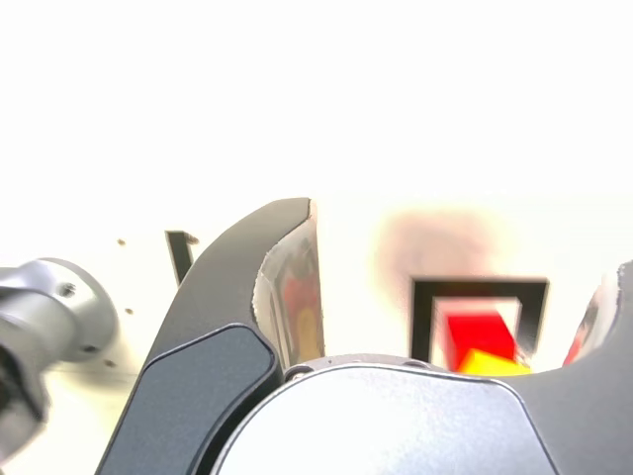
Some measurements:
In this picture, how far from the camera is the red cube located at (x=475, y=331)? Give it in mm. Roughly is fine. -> About 276mm.
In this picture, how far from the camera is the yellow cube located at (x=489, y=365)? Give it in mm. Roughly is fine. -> About 244mm.
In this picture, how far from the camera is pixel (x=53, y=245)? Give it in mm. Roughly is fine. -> About 323mm.
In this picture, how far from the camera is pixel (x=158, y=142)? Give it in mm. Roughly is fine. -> About 276mm.
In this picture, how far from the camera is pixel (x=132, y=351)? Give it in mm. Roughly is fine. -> About 357mm.
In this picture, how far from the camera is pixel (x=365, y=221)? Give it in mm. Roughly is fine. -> About 278mm.
